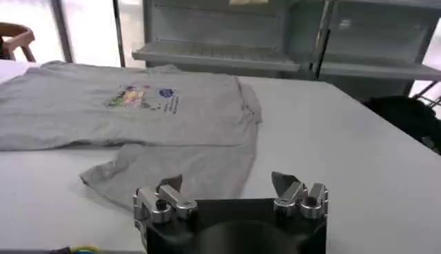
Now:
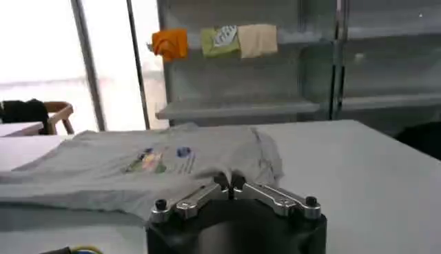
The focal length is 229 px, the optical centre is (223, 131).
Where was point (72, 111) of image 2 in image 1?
[32, 38]
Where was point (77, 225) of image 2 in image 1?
[59, 150]
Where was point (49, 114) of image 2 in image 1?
[4, 38]
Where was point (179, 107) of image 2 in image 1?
[158, 49]
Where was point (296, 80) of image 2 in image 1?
[282, 36]
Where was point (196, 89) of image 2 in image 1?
[177, 31]
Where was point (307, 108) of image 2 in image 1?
[288, 67]
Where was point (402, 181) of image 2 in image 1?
[363, 138]
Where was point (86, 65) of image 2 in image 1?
out of view
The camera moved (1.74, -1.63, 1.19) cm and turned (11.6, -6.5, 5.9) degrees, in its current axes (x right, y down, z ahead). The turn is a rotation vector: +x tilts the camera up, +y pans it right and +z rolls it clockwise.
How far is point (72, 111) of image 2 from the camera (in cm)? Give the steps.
Same point in image 1: (32, 38)
Lens distortion: small
Corrected for the turn = (32, 38) rotated by (-11.6, 6.5, -5.9) degrees = (75, 110)
Shift in x = 75 - 72 = 3 px, too small to triangulate
Depth ≈ 167.0 cm
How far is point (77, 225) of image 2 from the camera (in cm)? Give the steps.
Same point in image 1: (59, 150)
Lens distortion: small
Corrected for the turn = (59, 150) rotated by (-11.6, 6.5, -5.9) degrees = (94, 210)
Shift in x = 94 - 77 = 17 px
Pixels from centre = 94 - 223 = -129 px
Depth = (focal length × move right - pixels from centre × move ahead) / shift = (229 × 1.74 - (-129) × 1.19) / 17 = (398.46 - (-153.51)) / 17 = 551.97 / 17 = 32.5 cm
